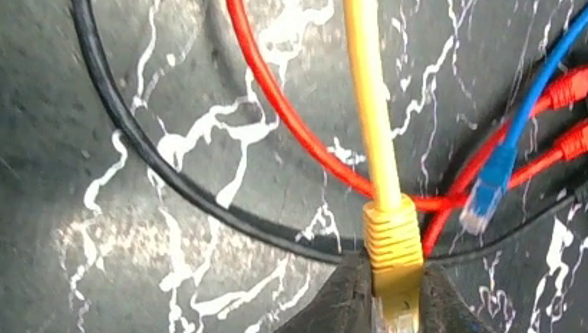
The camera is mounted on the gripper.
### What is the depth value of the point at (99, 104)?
9.4 in.

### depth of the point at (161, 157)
The depth is 9.8 in.

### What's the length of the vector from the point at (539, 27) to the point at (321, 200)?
Best guess: 5.6 in.

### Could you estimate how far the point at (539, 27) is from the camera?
Estimated at 11.9 in.

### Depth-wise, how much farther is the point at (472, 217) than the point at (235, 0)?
The gap is 1.4 in.

